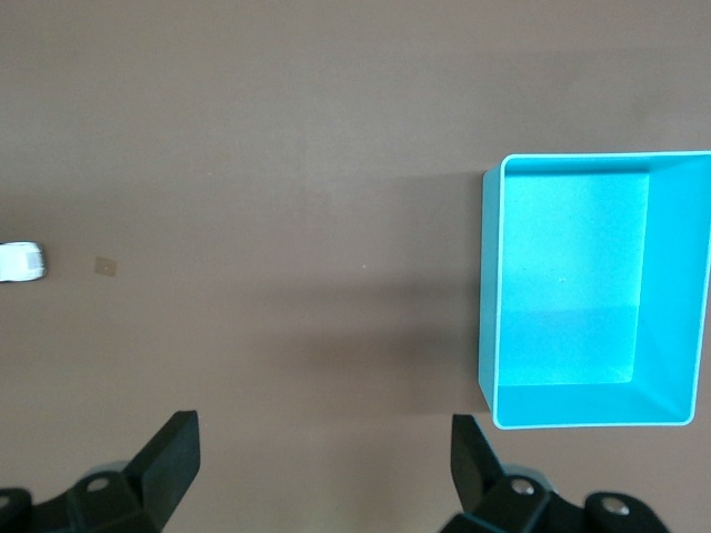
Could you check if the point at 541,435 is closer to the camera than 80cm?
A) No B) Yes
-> B
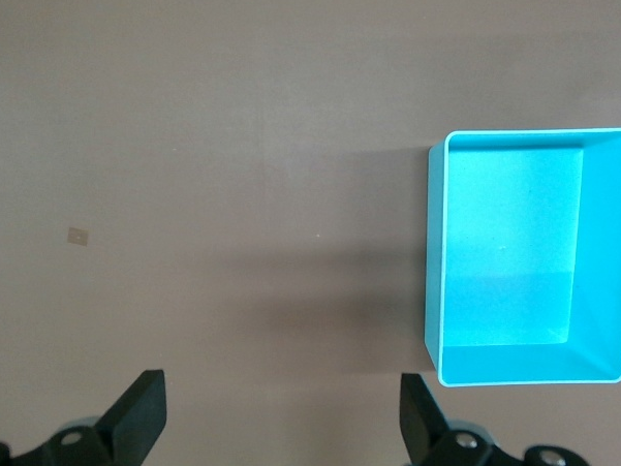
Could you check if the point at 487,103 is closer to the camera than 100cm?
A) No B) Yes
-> B
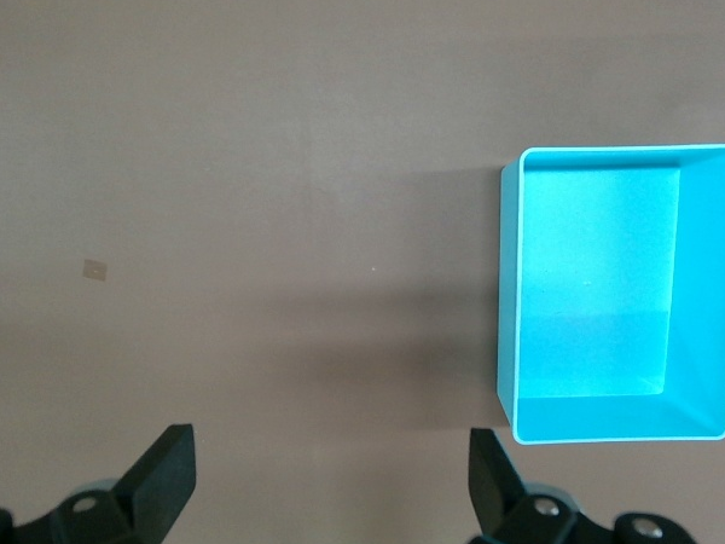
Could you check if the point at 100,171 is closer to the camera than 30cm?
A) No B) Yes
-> A
